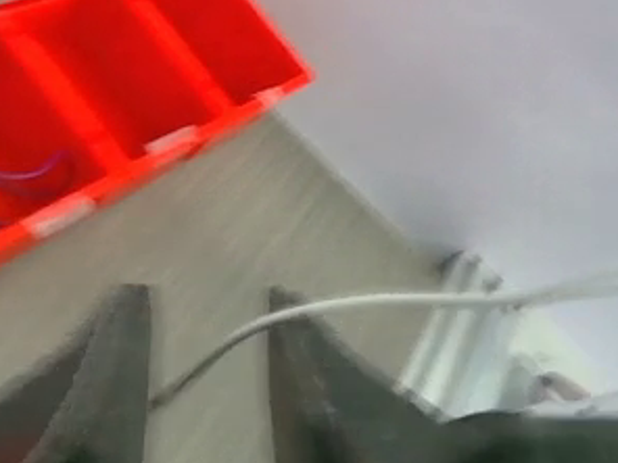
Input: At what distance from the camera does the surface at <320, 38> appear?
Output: about 771 millimetres
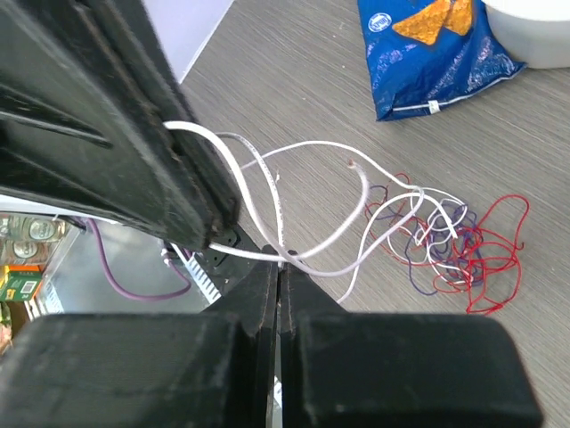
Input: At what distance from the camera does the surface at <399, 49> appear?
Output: about 433 millimetres
